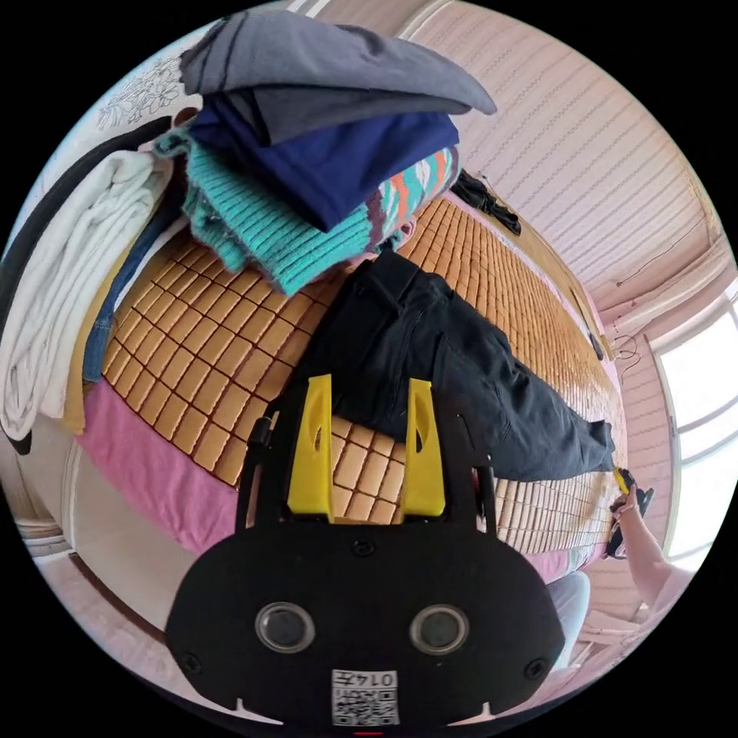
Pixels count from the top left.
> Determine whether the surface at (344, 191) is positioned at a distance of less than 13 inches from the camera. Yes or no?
Yes
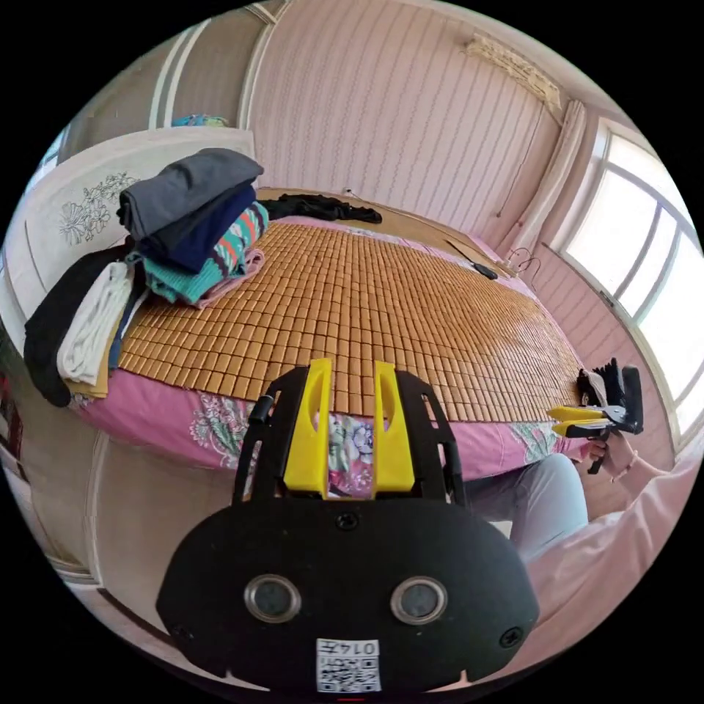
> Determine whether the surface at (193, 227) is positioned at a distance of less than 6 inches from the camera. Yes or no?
No
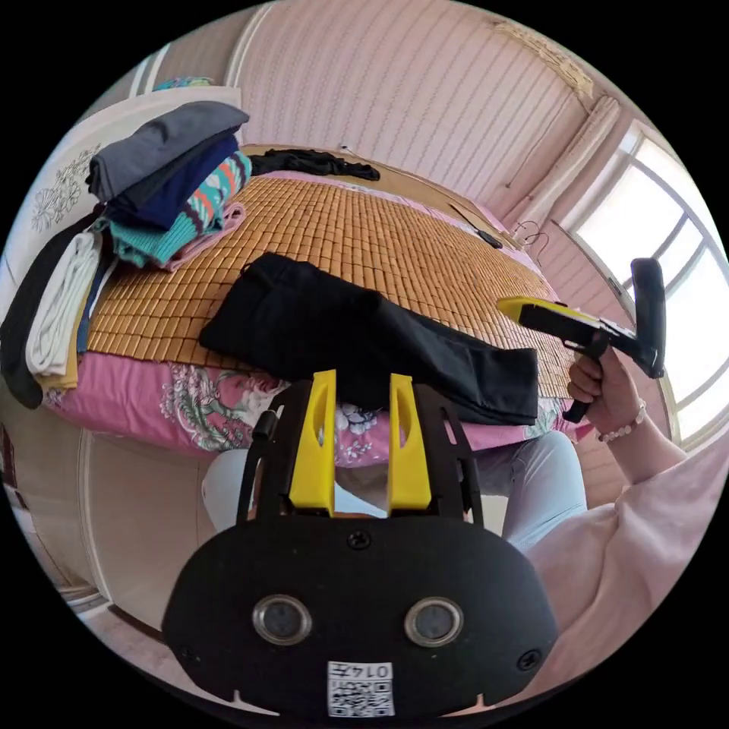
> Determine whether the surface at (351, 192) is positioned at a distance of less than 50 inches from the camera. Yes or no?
Yes
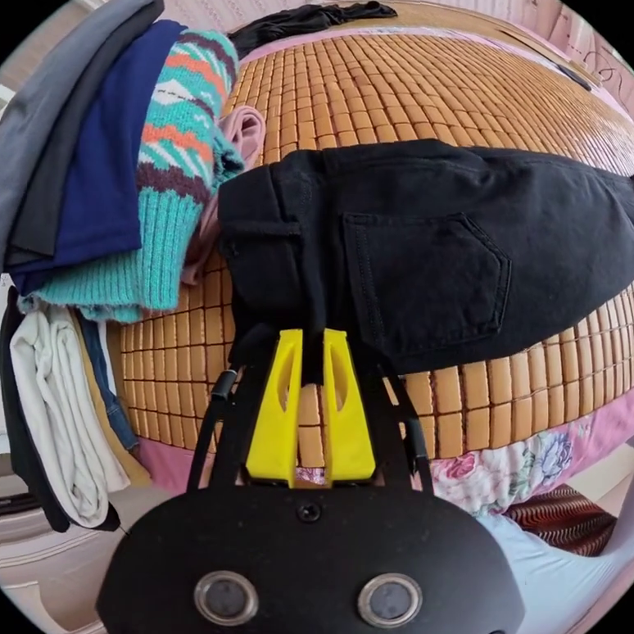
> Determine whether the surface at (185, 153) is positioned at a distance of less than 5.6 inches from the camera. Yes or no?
No
